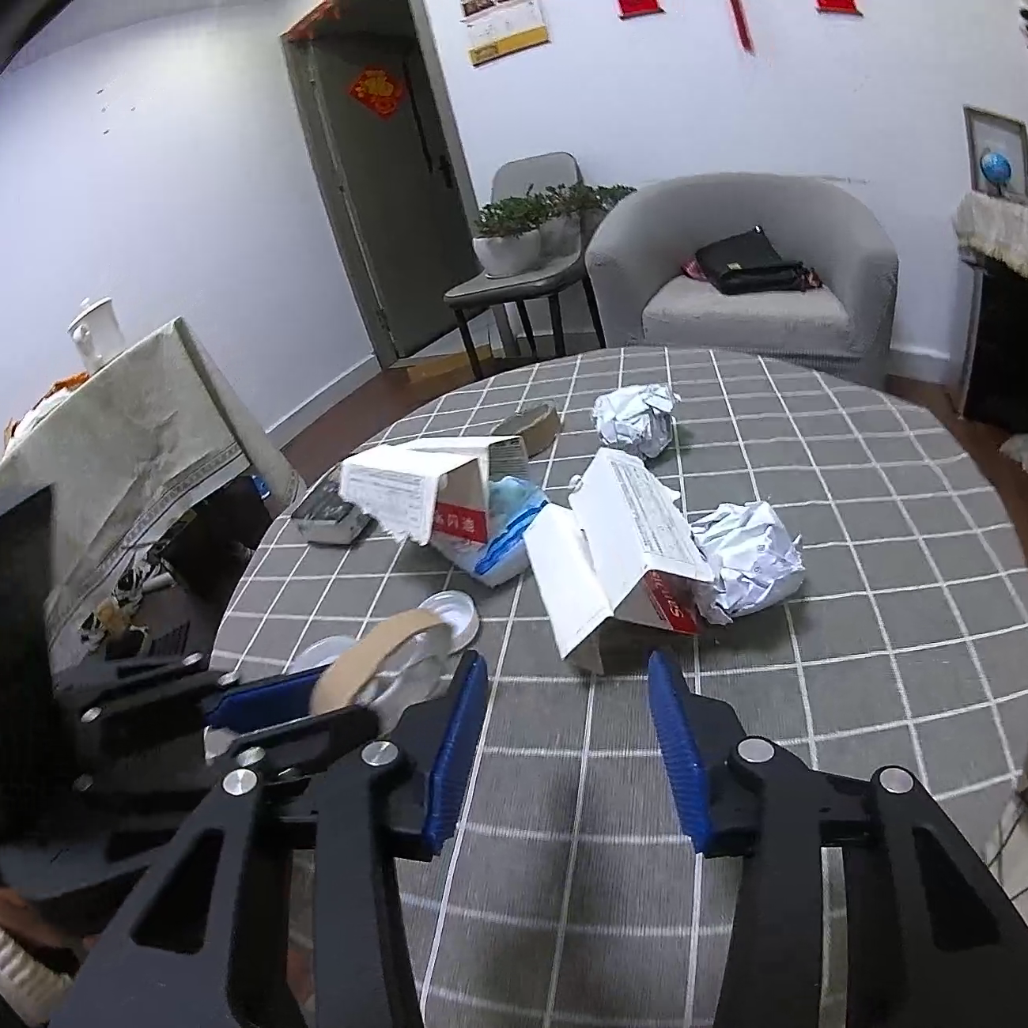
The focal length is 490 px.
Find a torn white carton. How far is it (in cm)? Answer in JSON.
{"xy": [622, 554], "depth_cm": 17.1}
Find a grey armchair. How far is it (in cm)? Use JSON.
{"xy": [837, 330], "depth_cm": 86.4}
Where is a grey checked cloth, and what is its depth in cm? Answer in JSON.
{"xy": [569, 905], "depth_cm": 12.1}
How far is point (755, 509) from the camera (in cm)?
19.4
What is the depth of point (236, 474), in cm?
65.5
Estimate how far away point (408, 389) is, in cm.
203.1
